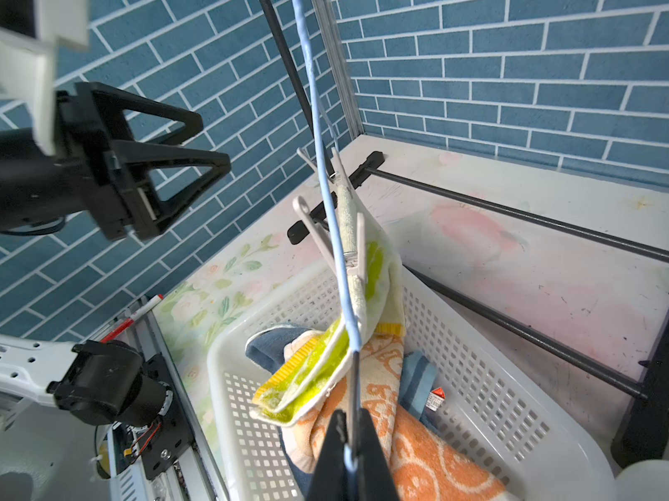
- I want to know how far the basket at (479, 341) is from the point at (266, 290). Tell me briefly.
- I get 16.0 inches.
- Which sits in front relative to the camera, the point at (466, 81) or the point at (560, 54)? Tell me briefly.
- The point at (560, 54) is nearer.
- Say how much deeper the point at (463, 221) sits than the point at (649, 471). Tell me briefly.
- Around 12.5 inches deeper.
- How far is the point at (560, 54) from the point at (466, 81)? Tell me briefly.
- That's roughly 6.6 inches.
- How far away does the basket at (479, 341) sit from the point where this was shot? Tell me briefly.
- Depth: 10.5 inches.
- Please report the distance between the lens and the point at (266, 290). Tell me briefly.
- 22.2 inches, roughly.
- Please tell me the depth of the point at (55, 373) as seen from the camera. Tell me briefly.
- Close to 13.5 inches.
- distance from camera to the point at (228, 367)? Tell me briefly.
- Estimated at 14.5 inches.
